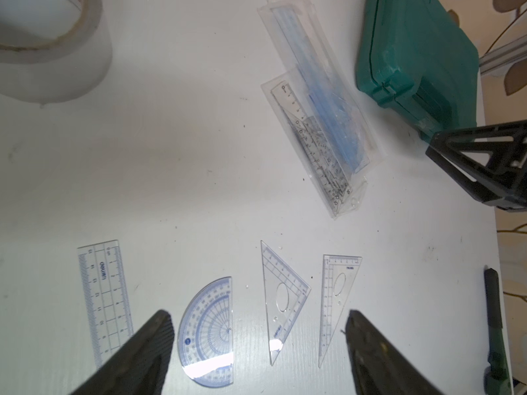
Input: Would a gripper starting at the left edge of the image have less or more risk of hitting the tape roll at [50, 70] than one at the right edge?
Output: more
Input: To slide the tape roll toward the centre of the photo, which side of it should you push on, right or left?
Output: left
